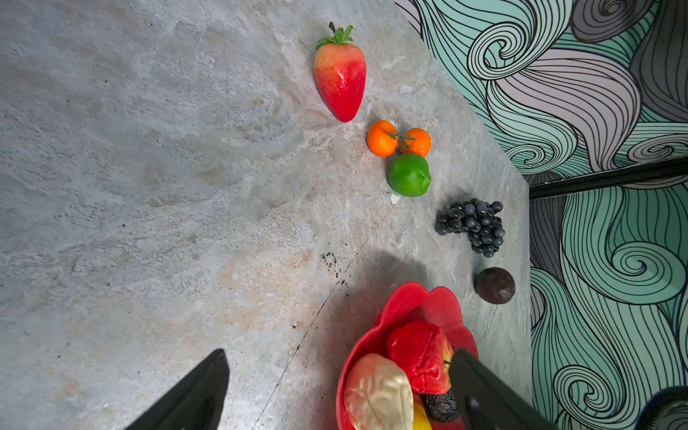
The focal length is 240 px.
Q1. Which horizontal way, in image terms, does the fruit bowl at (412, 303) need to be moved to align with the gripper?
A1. left

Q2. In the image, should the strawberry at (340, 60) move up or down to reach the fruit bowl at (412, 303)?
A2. down

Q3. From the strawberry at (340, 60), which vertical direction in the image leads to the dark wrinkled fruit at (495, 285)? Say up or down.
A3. down

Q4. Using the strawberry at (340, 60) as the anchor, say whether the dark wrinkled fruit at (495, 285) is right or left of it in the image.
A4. right

